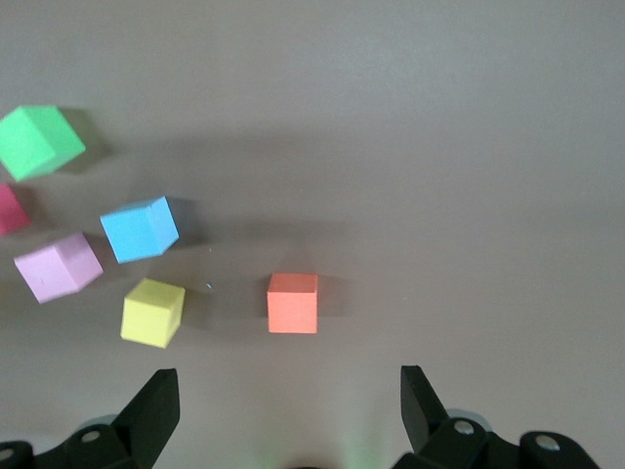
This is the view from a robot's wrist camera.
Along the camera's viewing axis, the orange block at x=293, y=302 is 19 inches out.
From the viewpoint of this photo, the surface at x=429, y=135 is 18 inches away.
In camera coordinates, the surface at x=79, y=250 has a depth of 20 inches.
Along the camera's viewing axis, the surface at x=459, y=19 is 16 inches out.
